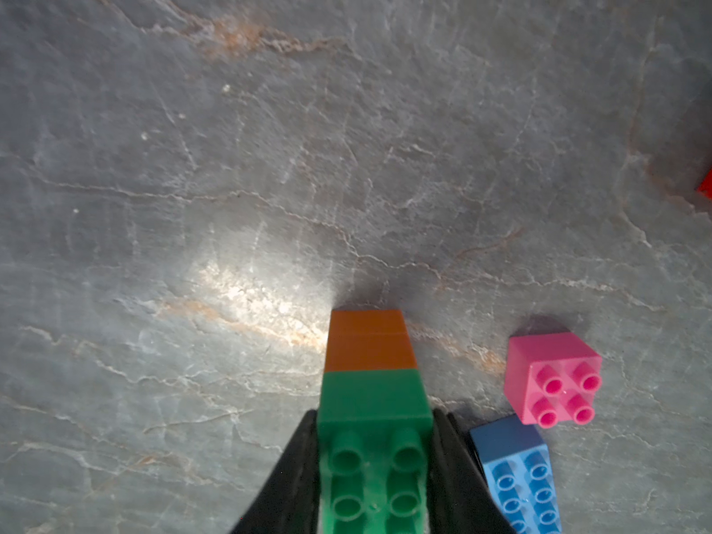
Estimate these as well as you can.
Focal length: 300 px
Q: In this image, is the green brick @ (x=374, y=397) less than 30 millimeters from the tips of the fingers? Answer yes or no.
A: yes
